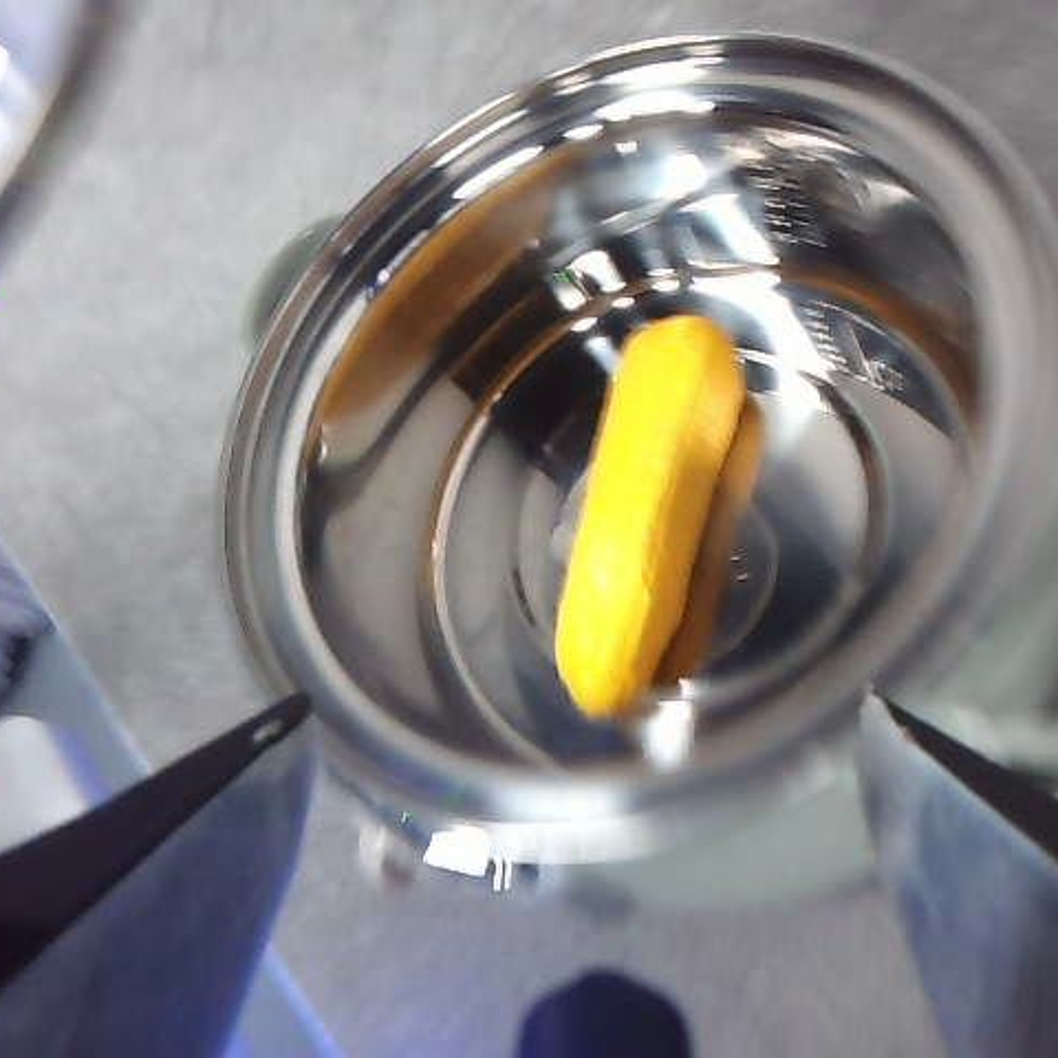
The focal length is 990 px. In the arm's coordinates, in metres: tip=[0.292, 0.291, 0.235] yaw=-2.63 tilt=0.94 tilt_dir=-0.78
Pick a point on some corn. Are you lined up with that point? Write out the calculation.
Corn: pixel (649, 512)
Spot straight below the gripper: (828, 940)
Gap right in the picture ≈ -0.028 m
Gap up in the picture ≈ 0.106 m
Picture right, in the arm's axes = (cos(yaw), sin(yaw)) = (cos(-2.63), sin(-2.63)) = (-0.872, -0.490)
Picture up, in the arm's axes = (-sin(yaw), cos(yaw)) = (0.490, -0.872)
Move = gap right × picture right + gap up × picture up = -0.028 × (-0.872, -0.490) + 0.106 × (0.490, -0.872) = (0.076, -0.079) m
New position = tip + move = (0.292, 0.291) + (0.076, -0.079) = (0.368, 0.212) m
Distance to move = √(0.076² + (-0.079)²) = 0.110 m
Lined up (within 0.02 m)? 0.110 ≥ 0.02, so no
